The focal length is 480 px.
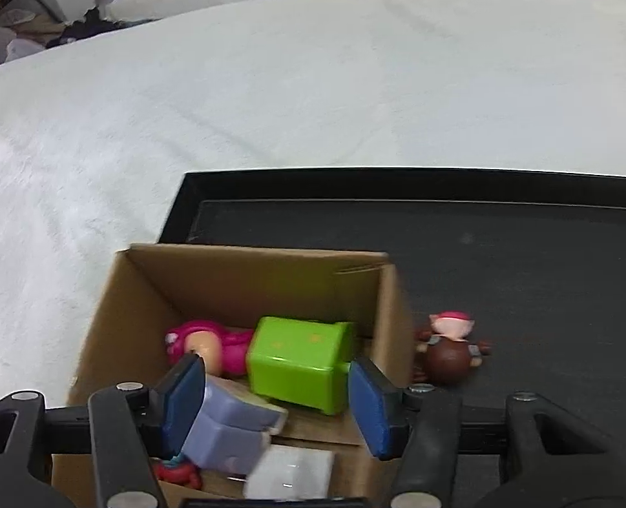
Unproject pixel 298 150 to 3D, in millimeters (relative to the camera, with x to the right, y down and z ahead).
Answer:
(-12, -87, 399)

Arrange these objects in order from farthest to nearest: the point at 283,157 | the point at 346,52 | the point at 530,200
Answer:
the point at 346,52 → the point at 283,157 → the point at 530,200

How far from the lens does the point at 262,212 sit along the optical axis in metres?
0.360

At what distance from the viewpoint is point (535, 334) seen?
0.273 metres

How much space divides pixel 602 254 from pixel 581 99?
0.162 metres

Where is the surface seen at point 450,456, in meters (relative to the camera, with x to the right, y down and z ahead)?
(0.022, 0.032, 0.069)

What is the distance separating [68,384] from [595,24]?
60.4 centimetres

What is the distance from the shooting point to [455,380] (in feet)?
0.852

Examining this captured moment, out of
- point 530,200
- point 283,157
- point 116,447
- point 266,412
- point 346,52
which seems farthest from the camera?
point 346,52

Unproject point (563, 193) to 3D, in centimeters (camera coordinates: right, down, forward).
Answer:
(17.6, -4.2, 30.4)

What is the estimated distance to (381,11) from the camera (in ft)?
1.575

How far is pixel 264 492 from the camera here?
230 millimetres

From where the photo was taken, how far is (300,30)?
490 millimetres

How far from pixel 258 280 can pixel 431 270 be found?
12.5 centimetres

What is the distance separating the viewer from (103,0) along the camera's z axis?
1.589 meters

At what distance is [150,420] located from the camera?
0.091m

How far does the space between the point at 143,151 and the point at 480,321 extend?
33.6cm

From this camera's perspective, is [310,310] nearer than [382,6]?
Yes

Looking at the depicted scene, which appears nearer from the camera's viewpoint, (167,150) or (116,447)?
(116,447)

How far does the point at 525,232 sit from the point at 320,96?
224mm

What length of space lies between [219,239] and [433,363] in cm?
18.3

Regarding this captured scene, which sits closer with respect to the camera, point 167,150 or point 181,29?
point 167,150

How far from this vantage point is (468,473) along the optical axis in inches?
9.08
